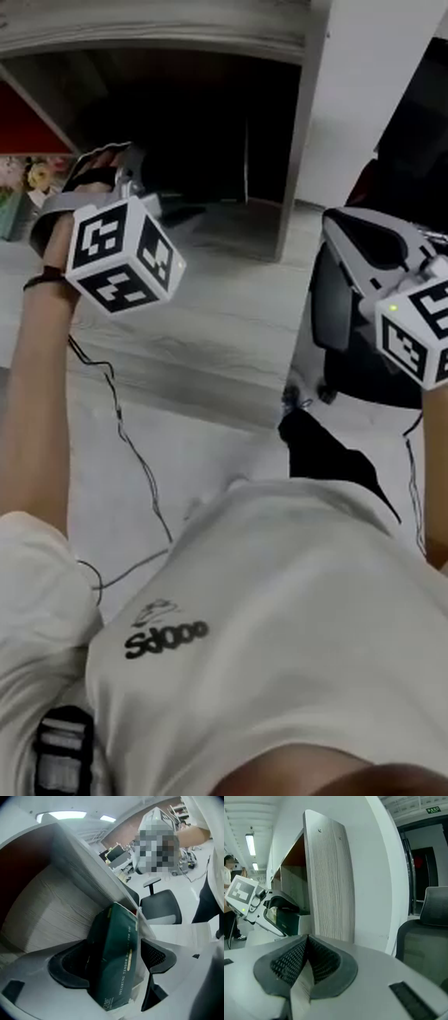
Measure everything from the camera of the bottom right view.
Question: Work out how far pixel [253, 906] is from pixel [346, 933].
[A] 16 centimetres
[B] 6 centimetres
[C] 25 centimetres
[D] 10 centimetres
Answer: C

Question: Compared with pixel [357, 853], is pixel [253, 906] closer to the camera?
[A] Yes
[B] No
Answer: A

Question: How far away does pixel [367, 942] sit from the point where this was shot?
[A] 24 centimetres
[B] 10 centimetres
[C] 16 centimetres
Answer: A

Question: Tell me how far into the scene pixel [288, 832] sits, measured from the camera.
[A] 49 centimetres
[B] 30 centimetres
[C] 18 centimetres
Answer: A

Question: How far is pixel [279, 893] from where the picture was taken?
[A] 22 centimetres
[B] 14 centimetres
[C] 35 centimetres
[D] 54 centimetres
Answer: A

Question: What depth would a depth sensor at the camera report for pixel [346, 933]?
[A] 23 centimetres
[B] 42 centimetres
Answer: A

Question: Taking 47 centimetres as the threshold, is pixel [295, 882] beyond it from the camera?
[A] Yes
[B] No
Answer: B

Question: Find the distance between pixel [357, 853] and pixel [288, 832].
[A] 229 centimetres
[B] 74 centimetres
[C] 42 centimetres
[D] 130 centimetres
Answer: B

